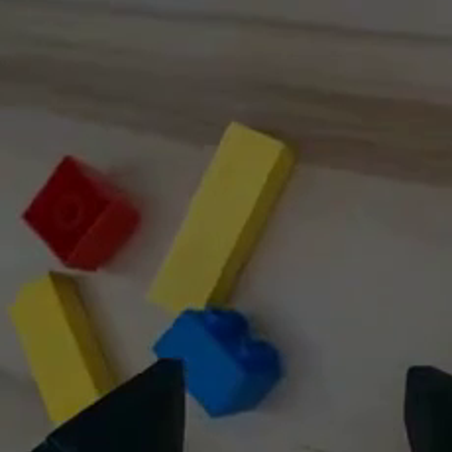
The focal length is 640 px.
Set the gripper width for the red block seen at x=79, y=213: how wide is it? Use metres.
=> 0.039 metres
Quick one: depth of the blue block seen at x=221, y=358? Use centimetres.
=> 20.1 centimetres
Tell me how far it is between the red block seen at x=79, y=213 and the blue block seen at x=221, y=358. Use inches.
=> 3.4 inches
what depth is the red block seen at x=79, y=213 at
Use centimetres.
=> 24.3 centimetres
